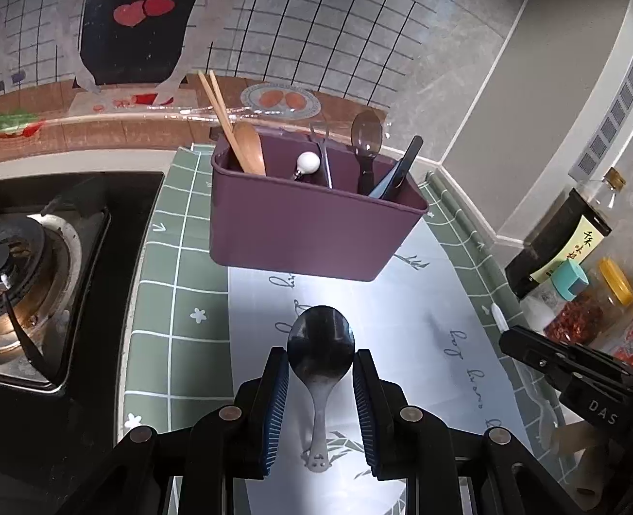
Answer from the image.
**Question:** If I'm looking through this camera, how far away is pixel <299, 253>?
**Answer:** 0.277 m

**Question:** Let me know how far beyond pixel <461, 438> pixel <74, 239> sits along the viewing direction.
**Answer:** 0.162 m

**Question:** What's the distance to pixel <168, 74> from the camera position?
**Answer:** 0.318 m

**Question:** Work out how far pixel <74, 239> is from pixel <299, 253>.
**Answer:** 0.233 m

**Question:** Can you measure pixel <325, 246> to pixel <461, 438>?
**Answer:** 0.219 m

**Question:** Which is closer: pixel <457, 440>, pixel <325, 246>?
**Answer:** pixel <457, 440>

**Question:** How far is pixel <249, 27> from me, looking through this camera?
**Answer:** 0.299 m

